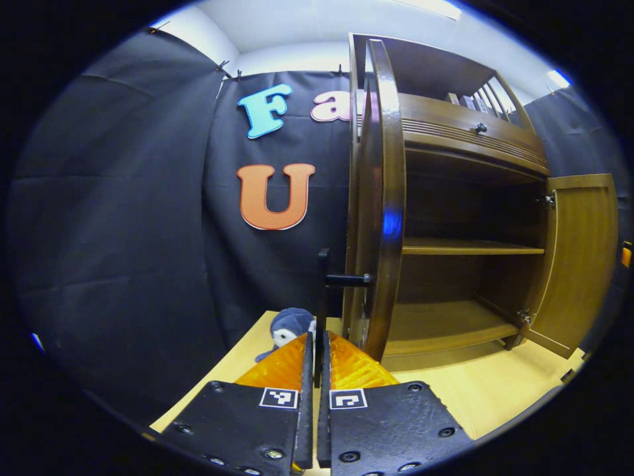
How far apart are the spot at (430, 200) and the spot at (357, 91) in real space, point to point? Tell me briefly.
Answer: Approximately 461mm.
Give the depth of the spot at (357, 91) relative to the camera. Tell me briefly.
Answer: Roughly 320mm.
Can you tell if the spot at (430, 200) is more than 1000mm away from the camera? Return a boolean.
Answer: False
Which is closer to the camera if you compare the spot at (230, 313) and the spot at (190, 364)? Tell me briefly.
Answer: The spot at (190, 364), by the look of it.
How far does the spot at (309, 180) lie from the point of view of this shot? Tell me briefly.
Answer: About 777mm from the camera.
